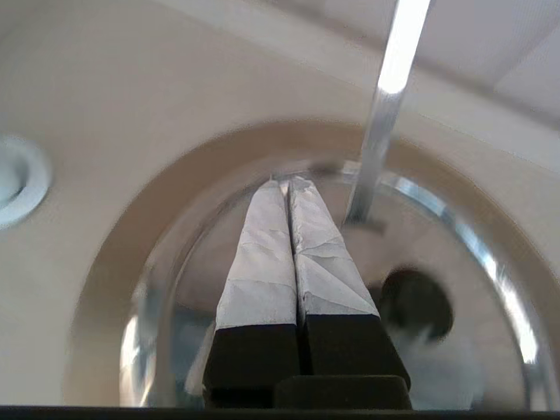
**Is it the case that the spot at pixel (x=450, y=211) is closer to the camera than the spot at pixel (x=181, y=210)? (Y/N)**
N

**is the spot at pixel (x=289, y=150) nearer to camera compared to the spot at pixel (x=174, y=375)
(Y/N)**
N

**The spot at pixel (x=54, y=226) — depth, in centimeters? Number only.**
19.4

**Let me know the depth of the spot at pixel (x=489, y=274). I need it in centimeters. Number only.**
26.4

